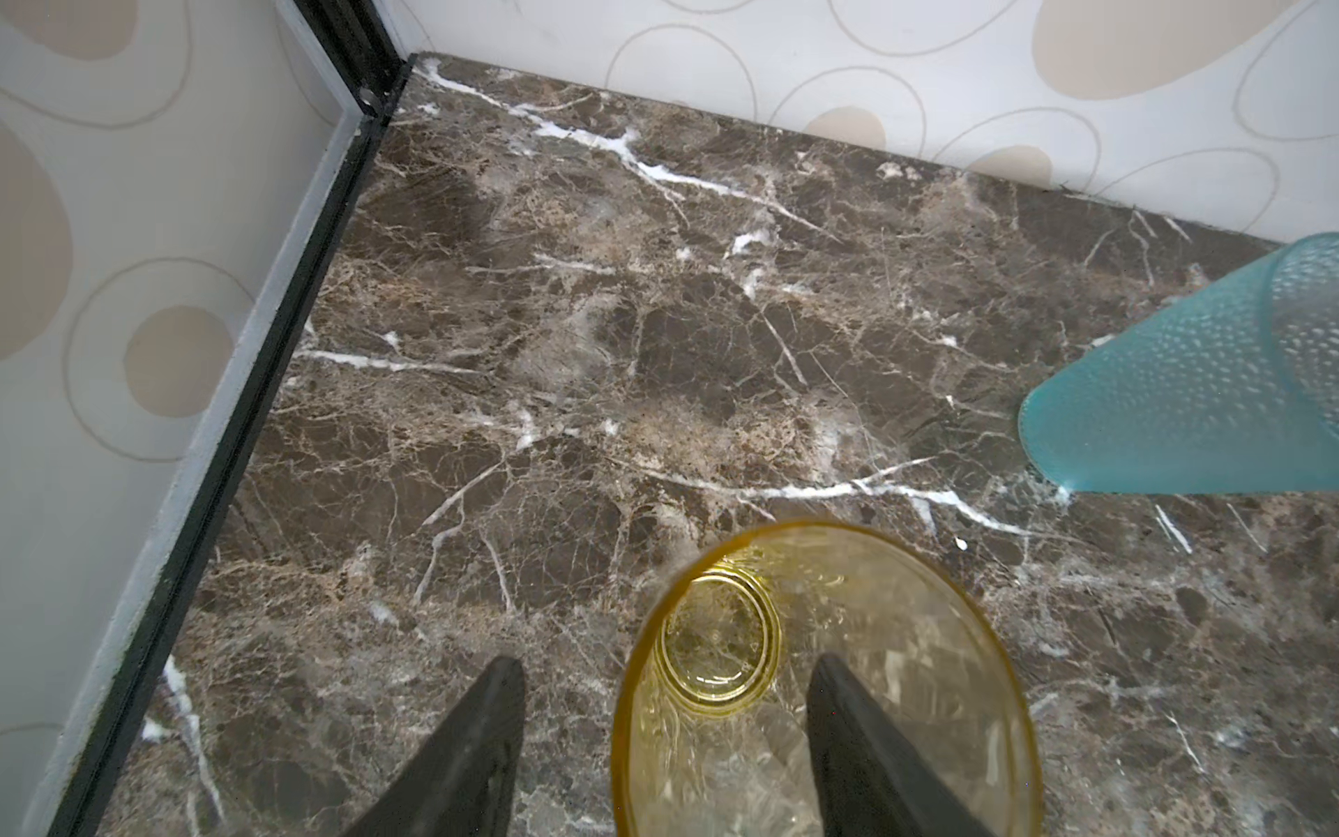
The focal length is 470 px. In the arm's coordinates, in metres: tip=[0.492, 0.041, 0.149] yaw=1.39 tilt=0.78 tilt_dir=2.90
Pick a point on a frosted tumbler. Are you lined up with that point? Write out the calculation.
Frosted tumbler: pixel (1197, 405)
Spot straight below the gripper: (648, 621)
Gap right in the image: about 0.194 m
Gap up in the image: about 0.072 m
Image right, in the arm's axes = (cos(yaw), sin(yaw)) = (cos(1.39), sin(1.39)) = (0.180, 0.984)
Image up, in the arm's axes = (-sin(yaw), cos(yaw)) = (-0.984, 0.180)
Move = gap right * image right + gap up * image up = 0.194 * (0.180, 0.984) + 0.072 * (-0.984, 0.180) = (-0.036, 0.204) m
Goal = tip + move = (0.492, 0.041) + (-0.036, 0.204) = (0.456, 0.245) m
Distance to move = sqrt((-0.036)^2 + 0.204^2) = 0.207 m
Lined up (within 0.02 m)? 0.207 >= 0.02, so no
